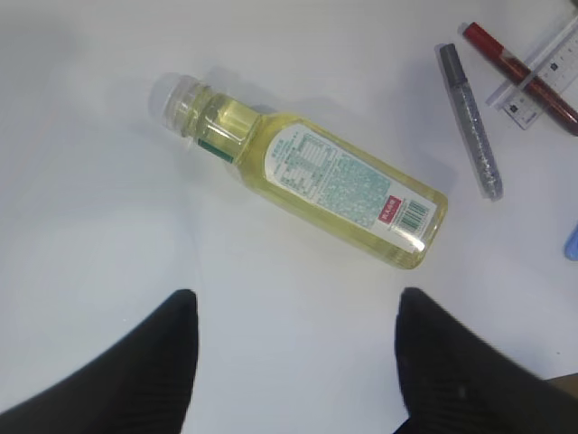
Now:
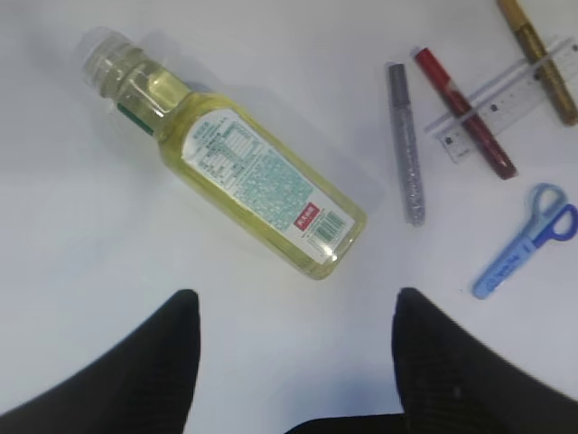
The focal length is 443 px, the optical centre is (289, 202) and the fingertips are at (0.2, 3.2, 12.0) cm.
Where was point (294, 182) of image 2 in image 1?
[372, 179]
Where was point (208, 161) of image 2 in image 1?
[288, 175]
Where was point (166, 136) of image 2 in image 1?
[242, 160]
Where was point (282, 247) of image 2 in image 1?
[369, 242]
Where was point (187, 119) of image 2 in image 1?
[262, 141]
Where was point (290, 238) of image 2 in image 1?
[377, 233]
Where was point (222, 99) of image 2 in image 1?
[289, 115]
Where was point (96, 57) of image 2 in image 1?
[173, 102]
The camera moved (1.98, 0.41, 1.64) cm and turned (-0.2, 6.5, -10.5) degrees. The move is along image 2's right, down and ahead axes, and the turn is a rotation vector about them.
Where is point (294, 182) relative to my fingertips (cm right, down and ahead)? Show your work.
Same point in image 1: (372, 179)
Lens distortion: small
With the camera's turn undone = (372, 179) rotated by (0.2, -6.5, 10.5) degrees = (324, 189)
Shift in x = 324 - 294 = 30 px
Pixels from centre = 324 - 289 = 35 px
Depth = (focal length * move right - pixels from centre * move ahead) / shift = (443 * 1.98 - 35 * 1.64) / 30 = (877.14 - 57.4) / 30 = 819.74 / 30 = 27.3 cm
Right of the camera = (x - centre x) * depth / focal length = (294 - 289) * 27.3 / 443 = 0.3 cm
Down from the camera = (y - centre y) * depth / focal length = (182 - 202) * 27.3 / 443 = -1.2 cm
Offset = (right, down, depth) - fingertips = (0.3, -1.2, 27.3) - (0.2, 3.2, 12.0) = (0.1, -4.4, 15.3) cm
Would closing now pinch that exact spot? no
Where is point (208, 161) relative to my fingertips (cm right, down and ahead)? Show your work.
Same point in image 1: (288, 175)
Lens distortion: small
With the camera's turn undone = (288, 175) rotated by (0.2, -6.5, 10.5) degrees = (243, 169)
Shift in x = 243 - 208 = 35 px
Pixels from centre = 243 - 289 = -46 px
Depth = (focal length * move right - pixels from centre * move ahead) / shift = (443 * 1.98 - (-46) * 1.64) / 35 = (877.14 - (-75.44)) / 35 = 952.58 / 35 = 27.2 cm
Right of the camera = (x - centre x) * depth / focal length = (208 - 289) * 27.2 / 443 = -5.0 cm
Down from the camera = (y - centre y) * depth / focal length = (161 - 202) * 27.2 / 443 = -2.5 cm
Offset = (right, down, depth) - fingertips = (-5.0, -2.5, 27.2) - (0.2, 3.2, 12.0) = (-5.2, -5.7, 15.2) cm
Would closing now pinch that exact spot? no
